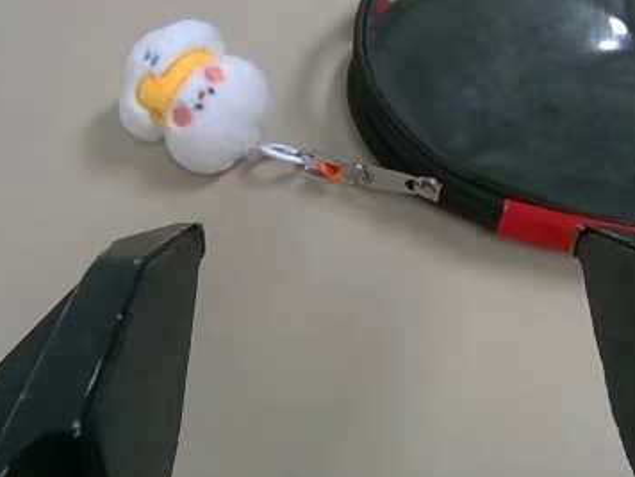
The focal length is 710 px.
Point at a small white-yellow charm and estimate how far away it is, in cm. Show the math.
Pixel: (191, 95)
Edges: (131, 54), (261, 138)
Size in pixels = √((261 − 131)² + (138 − 54)²) = 155 px
True size ≈ 5.7 cm
Depth = focal length × true size / size in pixels = 710 × 5.7 / 155 = 26.1 cm
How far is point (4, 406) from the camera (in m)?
0.06
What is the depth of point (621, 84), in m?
0.27
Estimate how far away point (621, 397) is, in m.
0.09
